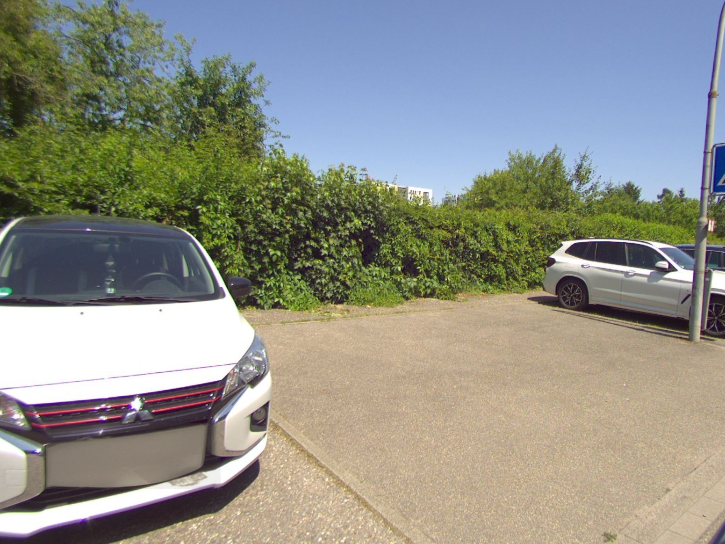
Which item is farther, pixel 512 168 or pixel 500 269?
pixel 512 168

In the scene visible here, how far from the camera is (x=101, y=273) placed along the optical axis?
476cm

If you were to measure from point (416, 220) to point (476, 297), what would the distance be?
7.70 feet

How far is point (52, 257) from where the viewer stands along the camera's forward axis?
395 cm

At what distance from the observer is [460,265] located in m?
11.7

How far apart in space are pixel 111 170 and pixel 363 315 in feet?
14.1

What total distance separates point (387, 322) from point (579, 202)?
45.2 feet

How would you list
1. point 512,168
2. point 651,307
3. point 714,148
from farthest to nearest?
1. point 512,168
2. point 651,307
3. point 714,148

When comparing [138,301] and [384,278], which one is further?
[384,278]

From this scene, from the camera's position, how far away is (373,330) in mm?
6938

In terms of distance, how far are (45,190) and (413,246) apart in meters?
6.63

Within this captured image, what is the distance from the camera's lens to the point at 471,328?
7453mm

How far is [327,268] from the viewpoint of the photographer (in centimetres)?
879

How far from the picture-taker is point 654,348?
6756mm

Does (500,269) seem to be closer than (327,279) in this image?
No

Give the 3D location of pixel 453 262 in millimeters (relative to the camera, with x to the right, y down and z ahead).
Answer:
(2264, -233, 11397)

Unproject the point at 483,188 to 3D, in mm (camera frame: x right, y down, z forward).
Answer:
(5046, -3317, 18945)

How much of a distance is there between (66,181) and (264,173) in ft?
9.64

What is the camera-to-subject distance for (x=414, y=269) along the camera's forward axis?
35.5 feet

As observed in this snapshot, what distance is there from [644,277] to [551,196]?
30.2ft

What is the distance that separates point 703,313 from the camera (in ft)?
24.4

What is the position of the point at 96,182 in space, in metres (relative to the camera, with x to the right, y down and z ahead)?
(-3.79, -1.24, 6.86)

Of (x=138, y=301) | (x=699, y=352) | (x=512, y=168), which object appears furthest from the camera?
(x=512, y=168)
